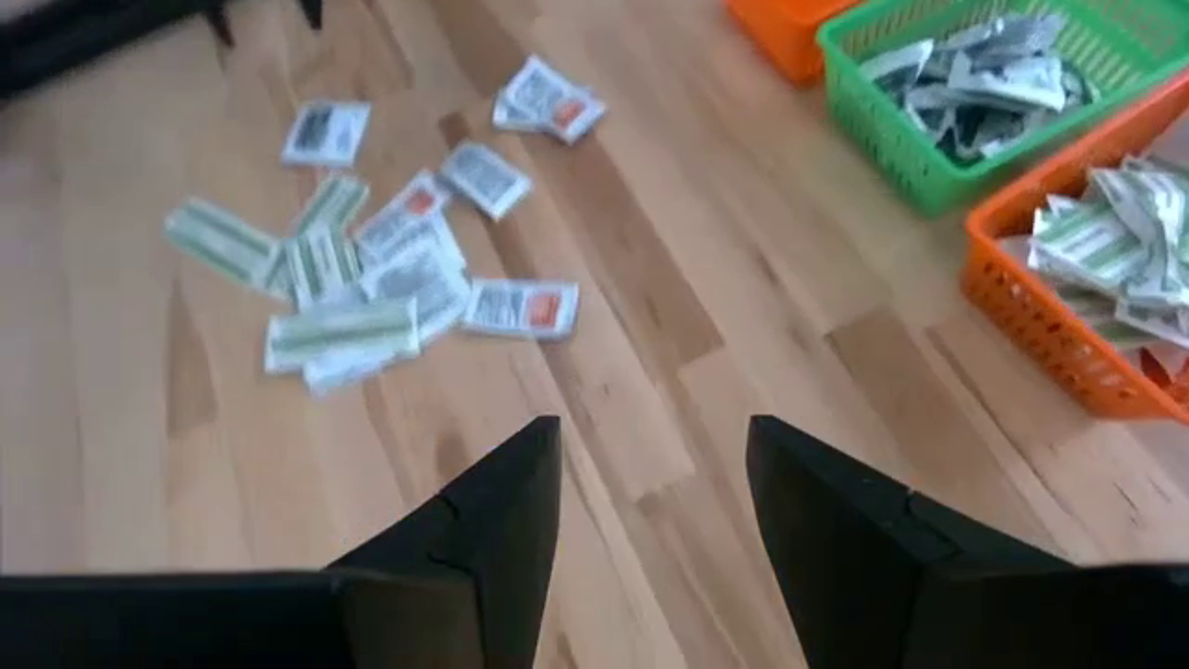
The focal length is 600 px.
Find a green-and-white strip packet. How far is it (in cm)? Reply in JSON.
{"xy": [368, 327], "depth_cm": 33.9}
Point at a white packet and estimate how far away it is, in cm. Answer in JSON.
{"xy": [327, 131], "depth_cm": 41.0}
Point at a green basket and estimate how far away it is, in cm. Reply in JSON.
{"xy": [1124, 36], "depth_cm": 30.7}
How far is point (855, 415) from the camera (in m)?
0.287
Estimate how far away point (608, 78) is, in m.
0.392
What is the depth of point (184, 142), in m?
0.427
